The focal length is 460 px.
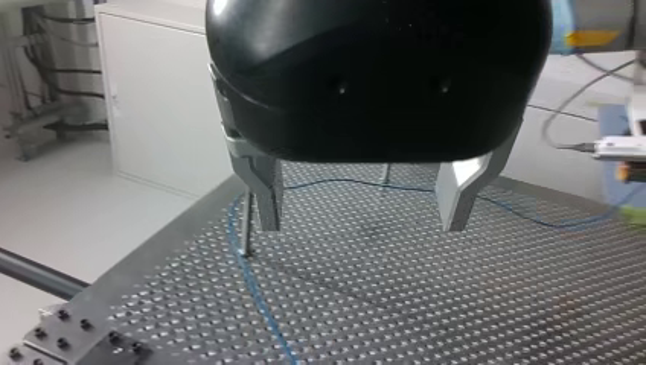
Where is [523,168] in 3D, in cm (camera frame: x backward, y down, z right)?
(-139.1, -8.7, 58.4)

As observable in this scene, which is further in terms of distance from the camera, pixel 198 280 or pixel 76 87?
pixel 76 87

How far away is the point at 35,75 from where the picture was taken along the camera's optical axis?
2.00m

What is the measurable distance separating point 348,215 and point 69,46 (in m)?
1.83

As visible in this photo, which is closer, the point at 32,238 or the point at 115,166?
the point at 32,238

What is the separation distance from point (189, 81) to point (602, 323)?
148.5cm

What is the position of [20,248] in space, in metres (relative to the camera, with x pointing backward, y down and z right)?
(-1.568, 0.175, -1.040)

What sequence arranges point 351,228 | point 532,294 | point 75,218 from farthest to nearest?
point 75,218 → point 351,228 → point 532,294

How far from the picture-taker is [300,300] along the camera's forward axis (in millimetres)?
584

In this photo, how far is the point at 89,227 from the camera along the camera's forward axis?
1.71 m

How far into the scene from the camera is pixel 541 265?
0.71 m

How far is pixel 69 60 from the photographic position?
204.9 centimetres

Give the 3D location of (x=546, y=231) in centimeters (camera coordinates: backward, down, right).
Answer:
(-79.9, 6.0, 37.4)

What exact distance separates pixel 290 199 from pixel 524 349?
41.4cm

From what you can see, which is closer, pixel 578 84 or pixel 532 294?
pixel 532 294

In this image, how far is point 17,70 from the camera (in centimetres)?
189.6

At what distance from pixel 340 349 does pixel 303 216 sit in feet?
0.87

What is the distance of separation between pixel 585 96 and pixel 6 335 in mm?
1728

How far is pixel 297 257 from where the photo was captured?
2.145 ft

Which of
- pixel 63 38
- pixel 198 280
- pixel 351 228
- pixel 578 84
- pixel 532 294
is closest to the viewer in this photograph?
pixel 198 280

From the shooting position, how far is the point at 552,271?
0.70 m

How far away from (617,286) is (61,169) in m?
2.08

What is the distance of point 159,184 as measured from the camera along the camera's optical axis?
1972 mm
